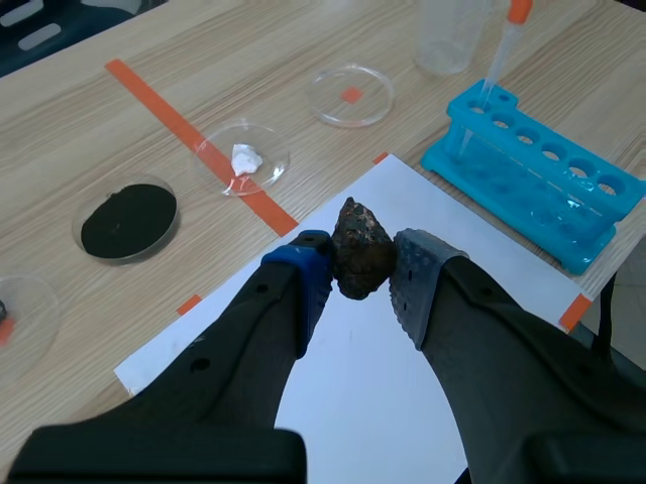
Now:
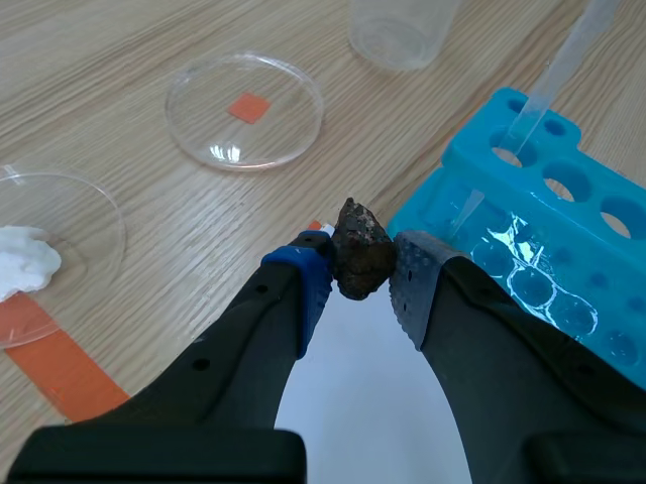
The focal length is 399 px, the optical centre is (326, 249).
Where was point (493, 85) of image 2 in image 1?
[504, 83]
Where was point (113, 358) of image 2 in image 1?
[286, 203]
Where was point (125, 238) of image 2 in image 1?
[289, 155]
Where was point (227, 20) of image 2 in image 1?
[340, 45]
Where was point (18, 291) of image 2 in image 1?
[245, 171]
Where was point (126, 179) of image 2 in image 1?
[288, 128]
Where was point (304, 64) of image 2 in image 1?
[384, 70]
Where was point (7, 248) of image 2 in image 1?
[242, 152]
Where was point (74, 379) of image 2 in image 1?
[269, 209]
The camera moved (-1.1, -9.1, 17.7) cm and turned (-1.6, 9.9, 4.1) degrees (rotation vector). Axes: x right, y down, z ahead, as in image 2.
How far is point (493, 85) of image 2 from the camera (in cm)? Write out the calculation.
In image 1: (504, 83)
Lens distortion: small
Without the rotation = (504, 83) rotated by (1.6, -9.9, -4.1) degrees = (416, 70)
Disparity in x = 416 - 493 = -77 px
Pixels from centre = 416 - 326 = 90 px
Depth = (focal length · move right - pixels from centre · move ahead) / disparity = (399 · (-1.1) - 90 · 17.7) / (-77) = (-438.9 - 1593) / (-77) = -2031.9 / (-77) = 26.4 cm
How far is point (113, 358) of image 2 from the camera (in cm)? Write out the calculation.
In image 1: (286, 203)
Lens distortion: small
Without the rotation = (286, 203) rotated by (1.6, -9.9, -4.1) degrees = (210, 196)
Disparity in y = 196 - 358 = -162 px
Pixels from centre = 196 - 249 = -53 px
Depth = (focal length · move down - pixels from centre · move ahead) / disparity = (399 · (-9.1) - (-53) · 17.7) / (-162) = (-3630.9 - (-938.1)) / (-162) = -2692.8 / (-162) = 16.6 cm
